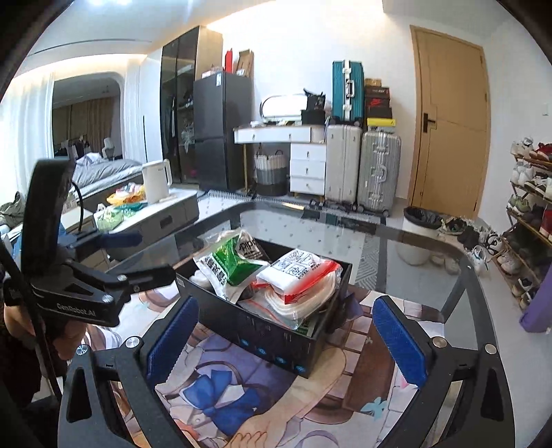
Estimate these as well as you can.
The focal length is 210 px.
does the kettle seen at (156, 180) sit further than 20 in away from the lens
A. Yes
B. No
A. Yes
does the dark fridge seen at (220, 131) sit further than 230 in away from the lens
A. Yes
B. No
B. No
does the green packet seen at (235, 263) sit further than 4.8 in away from the lens
A. Yes
B. No
A. Yes
does the red-and-white packet seen at (296, 272) sit further than 4 in away from the lens
A. No
B. Yes
B. Yes
does the box seen at (276, 340) sit further than 5.8 in away from the lens
A. Yes
B. No
A. Yes
does the spot at pixel (291, 89) sit further than 180 in away from the lens
A. Yes
B. No
B. No
How far apart, point to point, are the dark fridge seen at (220, 131) and the red-and-white packet seen at (296, 272)?
A. 104.6 in
B. 179.0 in
A. 104.6 in
